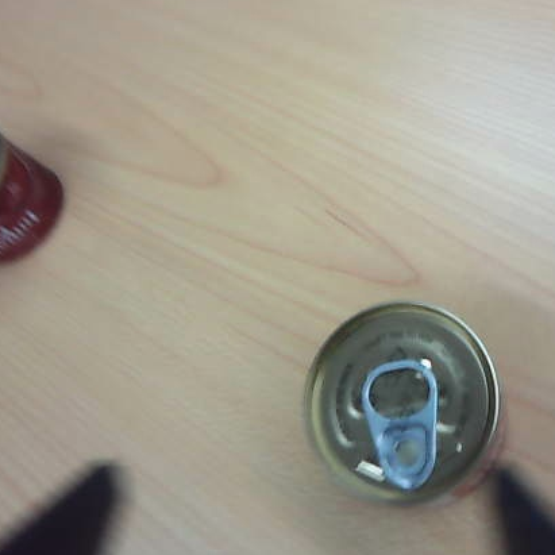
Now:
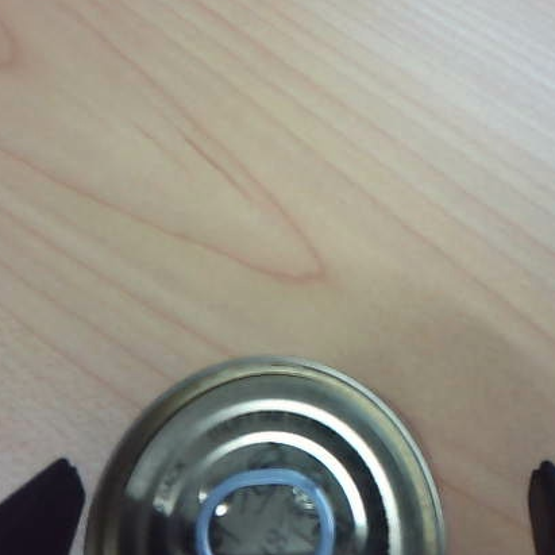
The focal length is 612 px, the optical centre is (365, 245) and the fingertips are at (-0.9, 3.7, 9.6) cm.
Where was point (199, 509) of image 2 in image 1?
[362, 387]
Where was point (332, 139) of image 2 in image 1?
[415, 199]
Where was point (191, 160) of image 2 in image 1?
[330, 222]
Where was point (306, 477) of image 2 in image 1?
[419, 363]
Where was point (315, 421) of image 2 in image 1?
[421, 335]
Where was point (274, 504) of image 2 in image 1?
[403, 380]
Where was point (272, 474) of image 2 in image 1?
[400, 364]
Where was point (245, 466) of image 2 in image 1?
[385, 361]
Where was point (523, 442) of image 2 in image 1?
out of view
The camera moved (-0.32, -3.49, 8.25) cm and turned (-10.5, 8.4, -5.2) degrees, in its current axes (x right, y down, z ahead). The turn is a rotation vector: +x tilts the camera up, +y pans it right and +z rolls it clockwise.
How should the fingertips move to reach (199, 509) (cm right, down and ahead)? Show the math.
In image 1: (362, 387)
Lens distortion: small
Without the rotation = (362, 387) rotated by (10.5, -8.4, 5.2) degrees = (265, 269)
Shift in y = 269 - 509 = -240 px
Pixels from centre = 269 - 245 = 24 px
Depth = (focal length * move down - pixels from centre * move ahead) / shift = (612 * (-3.49) - 24 * 8.25) / (-240) = (-2135.88 - 198) / (-240) = -2333.88 / (-240) = 9.7 cm
Right of the camera = (x - centre x) * depth / focal length = (199 - 365) * 9.7 / 612 = -2.6 cm
Down from the camera = (y - centre y) * depth / focal length = (509 - 245) * 9.7 / 612 = 4.2 cm
Offset = (right, down, depth) - fingertips = (-2.6, 4.2, 9.7) - (-0.9, 3.7, 9.6) = (-1.7, 0.5, 0.1) cm
Between the fingers? yes
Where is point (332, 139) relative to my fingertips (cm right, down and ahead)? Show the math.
In image 1: (415, 199)
Lens distortion: small
Without the rotation = (415, 199) rotated by (10.5, -8.4, 5.2) degrees = (334, 84)
Shift in y = 84 - 139 = -55 px
Pixels from centre = 84 - 245 = -161 px
Depth = (focal length * move down - pixels from centre * move ahead) / shift = (612 * (-3.49) - (-161) * 8.25) / (-55) = (-2135.88 - (-1328.25)) / (-55) = -807.63 / (-55) = 14.7 cm
Right of the camera = (x - centre x) * depth / focal length = (332 - 365) * 14.7 / 612 = -0.8 cm
Down from the camera = (y - centre y) * depth / focal length = (139 - 245) * 14.7 / 612 = -2.5 cm
Offset = (right, down, depth) - fingertips = (-0.8, -2.5, 14.7) - (-0.9, 3.7, 9.6) = (0.1, -6.2, 5.1) cm
Between the fingers? no
